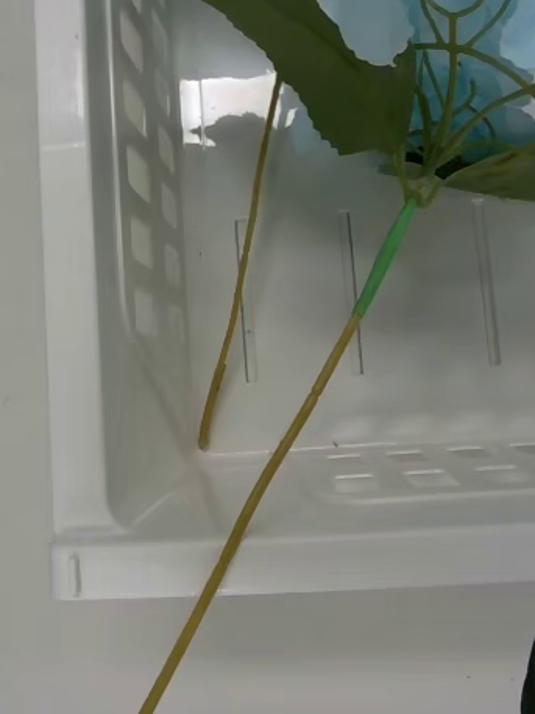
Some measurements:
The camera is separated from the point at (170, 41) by 283 mm.
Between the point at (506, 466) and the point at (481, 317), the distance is 79 mm.
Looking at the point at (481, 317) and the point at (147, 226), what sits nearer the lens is the point at (147, 226).
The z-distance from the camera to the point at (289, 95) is 281 mm.
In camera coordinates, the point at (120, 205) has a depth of 199 mm.
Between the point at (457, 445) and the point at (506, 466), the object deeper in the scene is the point at (457, 445).
